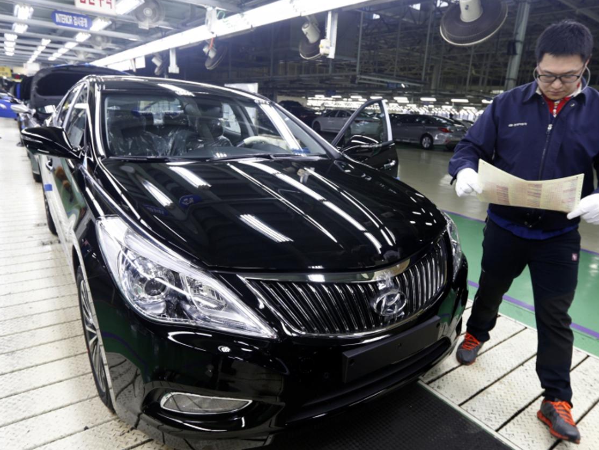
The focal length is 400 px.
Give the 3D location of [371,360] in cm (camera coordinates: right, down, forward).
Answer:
(22, 41, 121)

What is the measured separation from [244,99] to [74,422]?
194cm

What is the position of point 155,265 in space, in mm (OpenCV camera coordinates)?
(-413, 116, 1168)

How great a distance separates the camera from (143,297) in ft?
3.75

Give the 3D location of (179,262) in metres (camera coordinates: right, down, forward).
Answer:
(-0.34, 0.11, 1.16)

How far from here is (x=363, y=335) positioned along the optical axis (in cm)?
121

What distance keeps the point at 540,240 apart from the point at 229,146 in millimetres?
1541

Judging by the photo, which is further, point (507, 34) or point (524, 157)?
point (507, 34)

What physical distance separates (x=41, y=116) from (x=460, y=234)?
5.12m

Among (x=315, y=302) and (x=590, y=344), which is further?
(x=590, y=344)

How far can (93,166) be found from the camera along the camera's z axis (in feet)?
5.65

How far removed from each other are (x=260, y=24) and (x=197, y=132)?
245 inches

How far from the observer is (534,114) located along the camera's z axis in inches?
60.3

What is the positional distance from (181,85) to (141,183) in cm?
117

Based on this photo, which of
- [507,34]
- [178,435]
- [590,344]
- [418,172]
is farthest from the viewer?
[507,34]

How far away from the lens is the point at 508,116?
160cm

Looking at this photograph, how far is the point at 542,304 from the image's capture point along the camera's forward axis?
5.28 feet

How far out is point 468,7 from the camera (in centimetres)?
518

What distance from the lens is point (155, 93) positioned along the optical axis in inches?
90.1

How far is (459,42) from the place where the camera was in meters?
5.28

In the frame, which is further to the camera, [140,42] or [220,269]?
[140,42]

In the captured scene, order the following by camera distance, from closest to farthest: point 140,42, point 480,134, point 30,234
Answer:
1. point 480,134
2. point 30,234
3. point 140,42

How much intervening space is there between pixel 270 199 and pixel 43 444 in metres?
1.17
